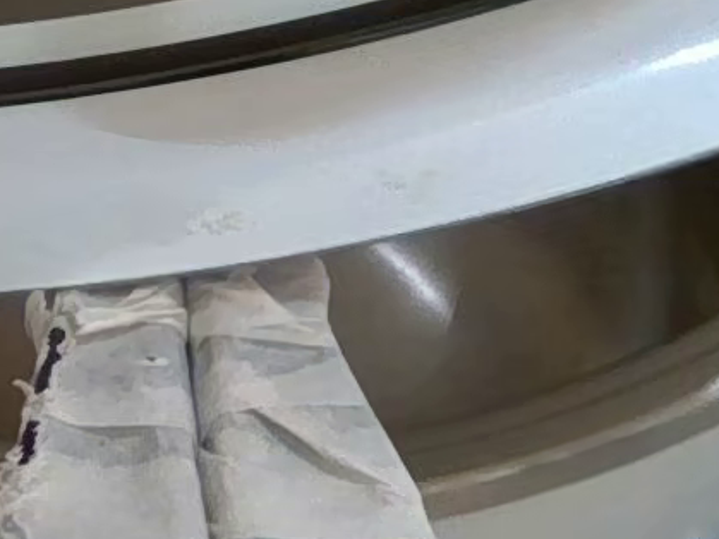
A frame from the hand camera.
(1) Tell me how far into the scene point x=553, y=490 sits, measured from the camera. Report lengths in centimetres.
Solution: 16.8 centimetres, roughly.
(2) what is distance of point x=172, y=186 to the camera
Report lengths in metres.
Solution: Around 0.110 metres.
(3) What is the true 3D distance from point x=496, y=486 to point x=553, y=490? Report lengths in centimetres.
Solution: approx 1.5 centimetres
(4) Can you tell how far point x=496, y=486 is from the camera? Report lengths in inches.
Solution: Its depth is about 6.1 inches.
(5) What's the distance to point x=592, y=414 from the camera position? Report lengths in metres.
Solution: Close to 0.160 metres.
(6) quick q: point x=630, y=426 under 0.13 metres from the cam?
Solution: no
